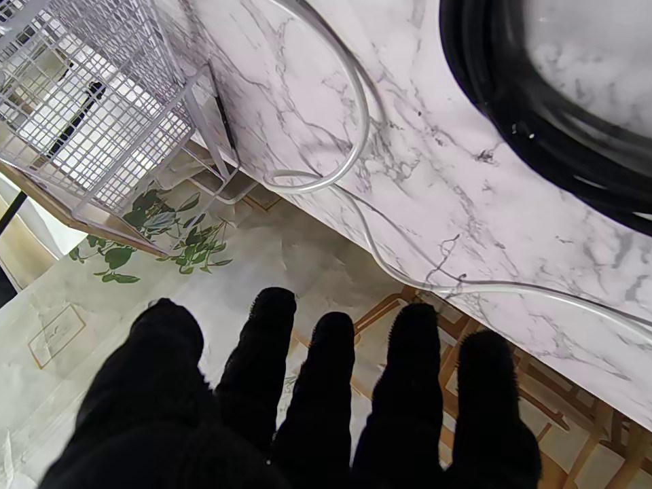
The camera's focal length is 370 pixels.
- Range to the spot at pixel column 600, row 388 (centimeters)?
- About 35 centimeters
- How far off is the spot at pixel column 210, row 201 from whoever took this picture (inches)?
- About 35 inches
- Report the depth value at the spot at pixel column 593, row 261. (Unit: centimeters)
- About 21 centimeters
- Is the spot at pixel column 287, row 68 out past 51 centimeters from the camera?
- No
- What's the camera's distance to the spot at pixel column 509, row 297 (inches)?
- About 13 inches
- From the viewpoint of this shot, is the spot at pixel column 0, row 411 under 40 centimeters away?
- No
